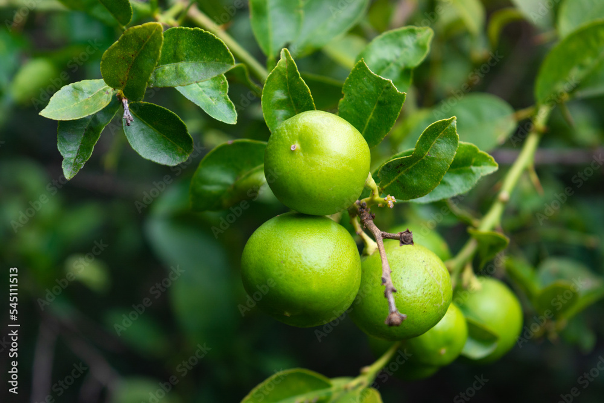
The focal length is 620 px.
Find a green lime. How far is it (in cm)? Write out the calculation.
Location: (301, 269)
Opposite edges: (243, 249), (358, 289)
Apparent size = sqrt((358 - 243)^2 + (289 - 249)^2) = 122 px
Real size ≈ 4.7 cm
Depth = focal length * real size / apparent size = 620 * 4.7 / 122 = 23.9 cm
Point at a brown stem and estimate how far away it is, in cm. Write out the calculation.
Location: (386, 267)
Opposite edges: (364, 203), (398, 325)
Apparent size = sqrt((398 - 364)^2 + (325 - 203)^2) = 127 px
Real size ≈ 4.8 cm
Depth = focal length * real size / apparent size = 620 * 4.8 / 127 = 23.4 cm
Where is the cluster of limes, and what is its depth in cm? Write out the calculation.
Location: (336, 258)
Opposite edges: (266, 171), (485, 359)
Apparent size = sqrt((485 - 266)^2 + (359 - 171)^2) = 289 px
Real size ≈ 11.3 cm
Depth = focal length * real size / apparent size = 620 * 11.3 / 289 = 24.2 cm
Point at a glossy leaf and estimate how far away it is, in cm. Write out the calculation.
Location: (370, 103)
Opposite edges: (357, 63), (381, 141)
Apparent size = sqrt((381 - 357)^2 + (141 - 63)^2) = 82 px
Real size ≈ 3.4 cm
Depth = focal length * real size / apparent size = 620 * 3.4 / 82 = 25.7 cm
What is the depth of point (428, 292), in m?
0.247
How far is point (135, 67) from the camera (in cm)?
24.1
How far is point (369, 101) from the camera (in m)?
0.255
